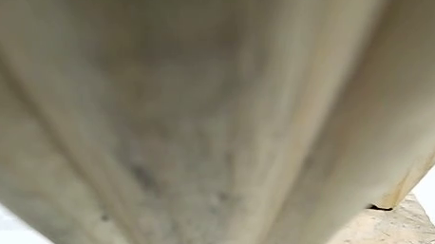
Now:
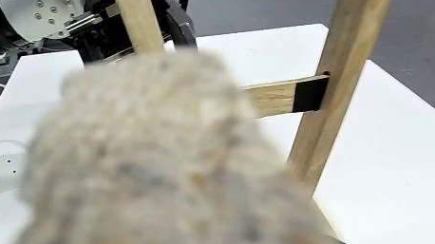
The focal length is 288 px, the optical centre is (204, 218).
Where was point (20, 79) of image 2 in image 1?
out of view
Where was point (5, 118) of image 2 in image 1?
out of view
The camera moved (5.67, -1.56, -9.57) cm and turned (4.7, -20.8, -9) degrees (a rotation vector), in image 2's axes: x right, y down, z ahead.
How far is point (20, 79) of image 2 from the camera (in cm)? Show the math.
Same point in image 1: out of view, so can't triangulate
Depth by eye ≈ 56.6 cm
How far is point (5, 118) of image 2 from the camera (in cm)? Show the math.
Same point in image 1: out of view, so can't triangulate
Depth by eye ≈ 47.7 cm
